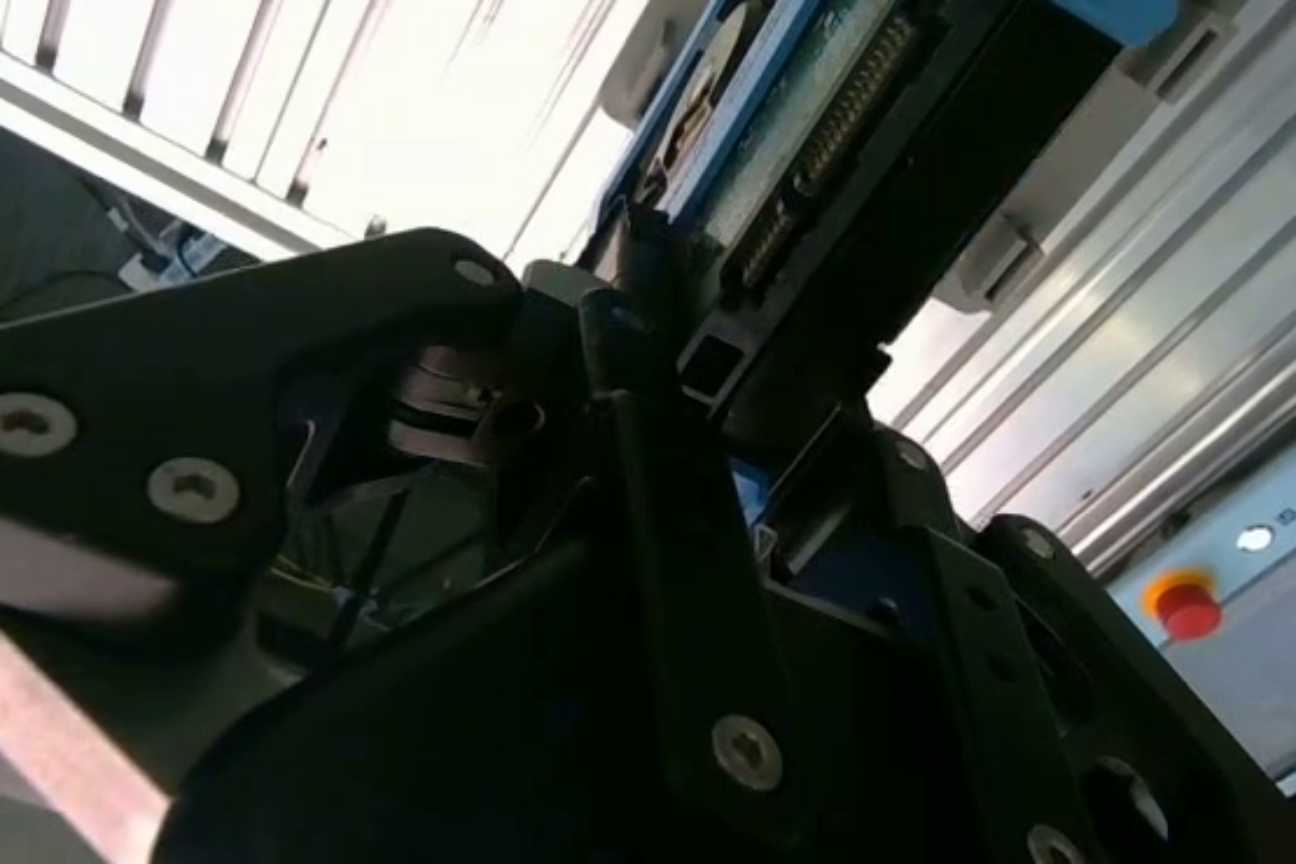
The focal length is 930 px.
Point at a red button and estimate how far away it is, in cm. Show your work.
Location: (1189, 615)
Edge pixels: (1168, 587), (1206, 635)
Apparent size = sqrt((1206 - 1168)^2 + (635 - 587)^2) = 61 px
Actual size: about 3.0 cm
Depth = focal length * actual size / apparent size = 930 * 3.0 / 61 = 45.7 cm
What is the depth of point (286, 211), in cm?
44.4
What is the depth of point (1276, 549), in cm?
47.3
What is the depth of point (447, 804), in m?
0.060
